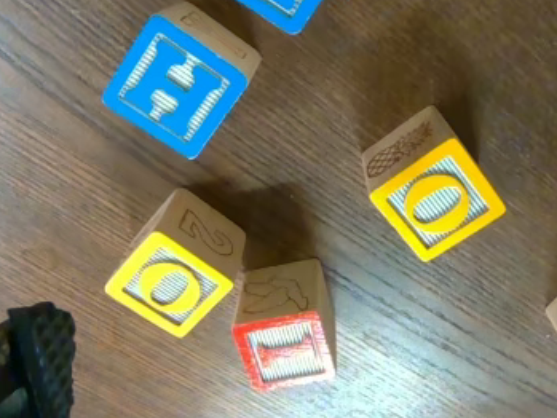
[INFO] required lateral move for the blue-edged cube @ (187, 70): left
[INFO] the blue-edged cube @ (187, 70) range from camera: 0.14 metres
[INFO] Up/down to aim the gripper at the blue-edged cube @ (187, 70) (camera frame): up
